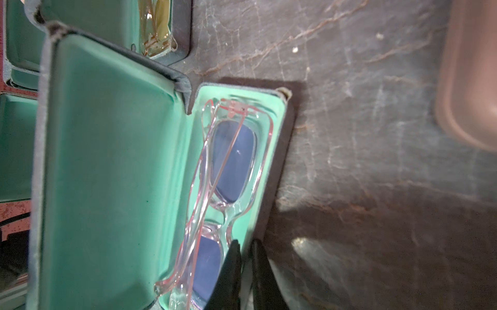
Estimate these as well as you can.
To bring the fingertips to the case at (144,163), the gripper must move 6 centimeters to the left, 3 centimeters up and 3 centimeters forward.
